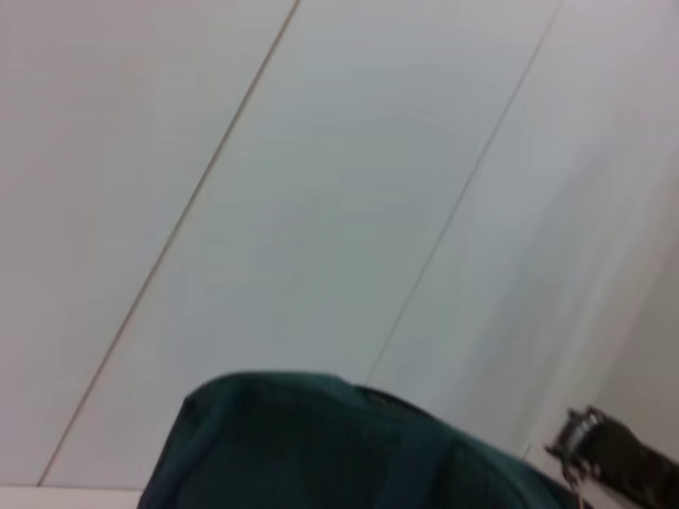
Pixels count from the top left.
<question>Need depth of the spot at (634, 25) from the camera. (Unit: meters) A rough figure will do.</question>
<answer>0.91 m.</answer>
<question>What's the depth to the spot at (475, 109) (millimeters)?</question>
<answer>719 mm.</answer>
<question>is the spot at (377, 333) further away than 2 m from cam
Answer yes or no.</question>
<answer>No.</answer>
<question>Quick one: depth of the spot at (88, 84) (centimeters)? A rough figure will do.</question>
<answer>40 cm.</answer>
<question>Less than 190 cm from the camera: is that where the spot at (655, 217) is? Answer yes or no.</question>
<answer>Yes.</answer>
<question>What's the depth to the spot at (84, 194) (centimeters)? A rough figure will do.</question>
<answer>43 cm.</answer>
